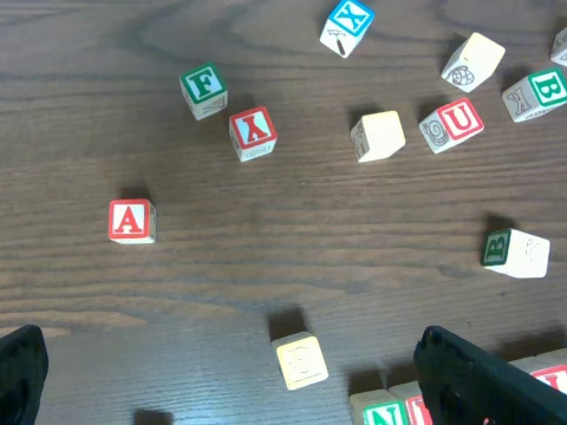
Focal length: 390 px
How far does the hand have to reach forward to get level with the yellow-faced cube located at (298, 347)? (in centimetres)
13.2
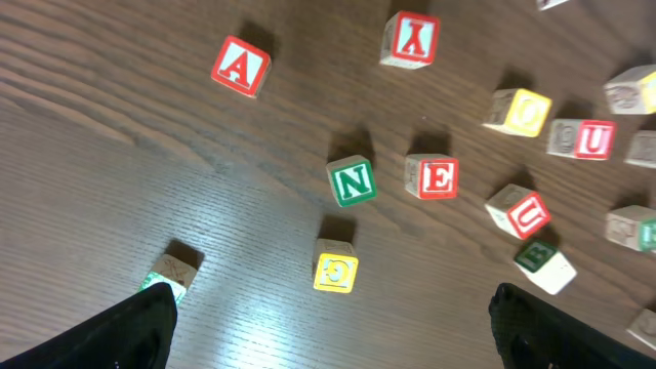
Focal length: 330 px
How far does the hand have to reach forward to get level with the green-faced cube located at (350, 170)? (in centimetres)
15.0
